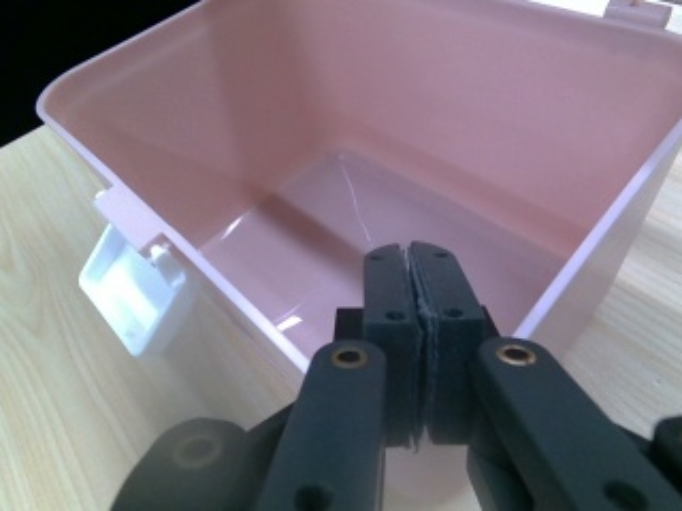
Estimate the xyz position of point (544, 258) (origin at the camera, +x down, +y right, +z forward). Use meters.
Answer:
(0.002, 0.111, 0.247)

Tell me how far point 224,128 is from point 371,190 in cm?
9.8

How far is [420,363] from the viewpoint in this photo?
7.9 centimetres

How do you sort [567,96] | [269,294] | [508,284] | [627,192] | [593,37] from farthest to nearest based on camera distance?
[269,294]
[508,284]
[567,96]
[593,37]
[627,192]

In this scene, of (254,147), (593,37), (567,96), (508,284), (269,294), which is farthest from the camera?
(254,147)

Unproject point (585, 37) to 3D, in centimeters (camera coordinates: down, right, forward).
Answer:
(-8.1, 9.1, 16.6)

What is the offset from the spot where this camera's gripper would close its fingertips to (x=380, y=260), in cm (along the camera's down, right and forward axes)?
(-0.5, -0.6, -0.9)

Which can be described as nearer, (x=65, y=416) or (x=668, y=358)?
(x=668, y=358)

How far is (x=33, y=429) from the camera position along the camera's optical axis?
24.9 centimetres

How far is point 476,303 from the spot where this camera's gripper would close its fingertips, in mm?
32

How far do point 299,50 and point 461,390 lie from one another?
0.252 meters

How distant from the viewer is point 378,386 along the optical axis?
0.063 meters

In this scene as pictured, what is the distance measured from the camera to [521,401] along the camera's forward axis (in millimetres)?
59

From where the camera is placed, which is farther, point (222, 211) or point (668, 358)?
point (222, 211)

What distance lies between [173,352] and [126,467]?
0.196 ft

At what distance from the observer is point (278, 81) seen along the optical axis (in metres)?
0.282

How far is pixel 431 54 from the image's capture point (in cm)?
22.4

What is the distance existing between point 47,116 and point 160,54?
2.44 inches

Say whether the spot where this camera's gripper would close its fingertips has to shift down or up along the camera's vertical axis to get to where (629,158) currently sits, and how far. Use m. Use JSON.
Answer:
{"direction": "up", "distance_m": 0.046}

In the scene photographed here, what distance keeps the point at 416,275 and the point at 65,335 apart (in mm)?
265

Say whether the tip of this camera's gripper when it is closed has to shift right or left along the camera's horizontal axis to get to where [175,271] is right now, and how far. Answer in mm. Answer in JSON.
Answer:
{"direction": "left", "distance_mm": 62}

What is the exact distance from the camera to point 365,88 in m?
0.277

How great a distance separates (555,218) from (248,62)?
0.618ft

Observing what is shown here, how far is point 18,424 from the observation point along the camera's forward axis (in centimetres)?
25.2

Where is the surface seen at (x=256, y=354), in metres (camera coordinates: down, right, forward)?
(0.053, -0.045, 0.250)

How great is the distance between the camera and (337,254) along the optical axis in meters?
0.278

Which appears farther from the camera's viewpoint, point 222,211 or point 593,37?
point 222,211
